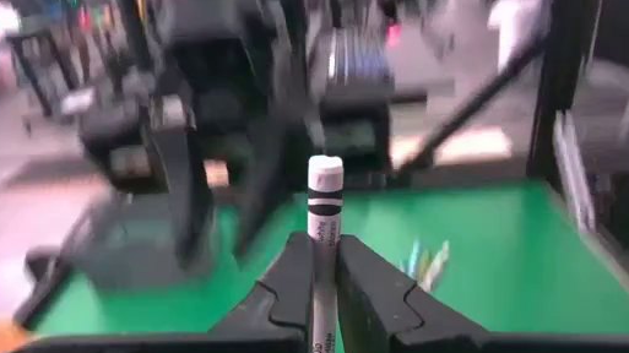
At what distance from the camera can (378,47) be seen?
1117 mm

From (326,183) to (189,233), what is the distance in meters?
0.12

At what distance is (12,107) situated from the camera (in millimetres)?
4638

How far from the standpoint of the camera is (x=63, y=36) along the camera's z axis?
12.903 ft

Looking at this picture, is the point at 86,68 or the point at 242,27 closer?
the point at 242,27

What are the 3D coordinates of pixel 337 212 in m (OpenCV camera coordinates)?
(0.006, 0.009, 0.099)

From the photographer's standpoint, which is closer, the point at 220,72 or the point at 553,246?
the point at 220,72

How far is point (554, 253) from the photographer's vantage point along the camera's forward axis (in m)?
0.50

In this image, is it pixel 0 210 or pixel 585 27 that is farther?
pixel 0 210

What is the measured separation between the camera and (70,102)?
401.5 cm

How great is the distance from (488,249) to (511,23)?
10.018 feet

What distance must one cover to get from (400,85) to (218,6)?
2.453ft

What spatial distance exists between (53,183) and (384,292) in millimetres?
3346

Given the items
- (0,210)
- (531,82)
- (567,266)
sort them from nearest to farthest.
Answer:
(567,266), (531,82), (0,210)

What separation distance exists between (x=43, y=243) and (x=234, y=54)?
8.209ft

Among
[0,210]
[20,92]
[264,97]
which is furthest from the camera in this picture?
[20,92]

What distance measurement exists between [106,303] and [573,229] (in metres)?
0.62

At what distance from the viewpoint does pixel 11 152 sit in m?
3.42

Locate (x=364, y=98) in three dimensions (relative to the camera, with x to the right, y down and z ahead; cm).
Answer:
(2.7, -4.3, 22.3)

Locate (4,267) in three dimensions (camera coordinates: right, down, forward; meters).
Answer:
(-1.669, 0.491, 2.006)

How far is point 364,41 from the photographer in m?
1.18

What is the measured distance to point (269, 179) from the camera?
0.670 ft

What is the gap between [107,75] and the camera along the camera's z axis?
4.20m
